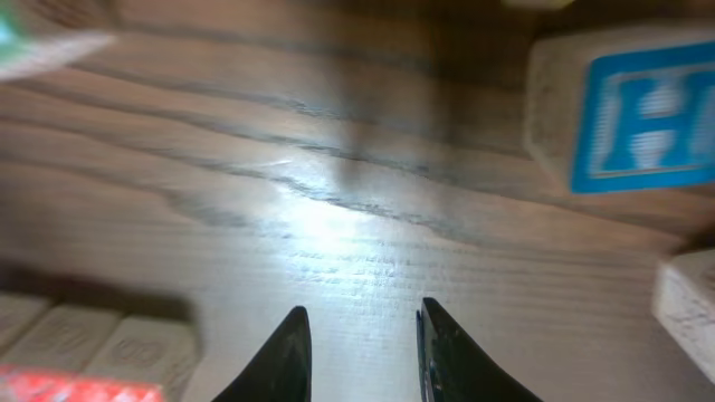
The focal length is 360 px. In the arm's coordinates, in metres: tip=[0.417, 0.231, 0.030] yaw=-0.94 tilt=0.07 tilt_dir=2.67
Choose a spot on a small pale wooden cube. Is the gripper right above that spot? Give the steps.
Small pale wooden cube: pixel (148, 353)
Spot straight below the gripper: (361, 247)
Gap right in the picture ≈ -0.083 m
Gap up in the picture ≈ -0.044 m
Picture right, in the arm's axes = (cos(yaw), sin(yaw)) = (cos(-0.94), sin(-0.94)) = (0.590, -0.808)
Picture up, in the arm's axes = (-sin(yaw), cos(yaw)) = (0.808, 0.590)
Move = gap right × picture right + gap up × picture up = -0.083 × (0.590, -0.808) + (-0.044) × (0.808, 0.590) = (-0.085, 0.041) m
Goal = tip + move = (0.417, 0.231) + (-0.085, 0.041) = (0.332, 0.272) m
Distance to move = √((-0.085)² + 0.041²) = 0.094 m
Lined up (within 0.02 m)? 0.094 ≥ 0.02, so no
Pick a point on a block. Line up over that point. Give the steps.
Block: pixel (60, 344)
Spot straight below the gripper: (361, 247)
Gap right in the picture ≈ -0.116 m
Gap up in the picture ≈ -0.039 m
Picture right, in the arm's axes = (cos(yaw), sin(yaw)) = (cos(-0.94), sin(-0.94)) = (0.590, -0.808)
Picture up, in the arm's axes = (-sin(yaw), cos(yaw)) = (0.808, 0.590)
Move = gap right × picture right + gap up × picture up = -0.116 × (0.590, -0.808) + (-0.039) × (0.808, 0.590) = (-0.100, 0.071) m
Goal = tip + move = (0.417, 0.231) + (-0.100, 0.071) = (0.317, 0.302) m
Distance to move = √((-0.100)² + 0.071²) = 0.123 m
Lined up before the move (within 0.02 m)? 0.123 ≥ 0.02, so no
